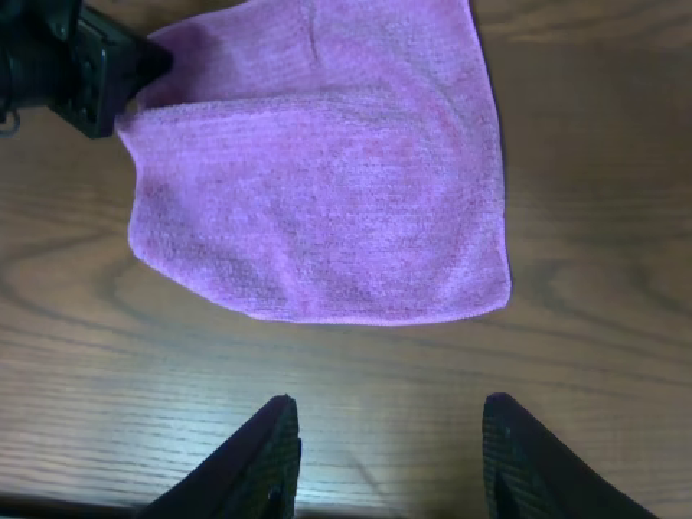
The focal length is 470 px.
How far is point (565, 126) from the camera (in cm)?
36.6
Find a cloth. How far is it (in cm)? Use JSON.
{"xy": [310, 137], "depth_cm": 37.1}
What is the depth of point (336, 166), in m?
0.369
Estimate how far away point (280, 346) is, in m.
0.350
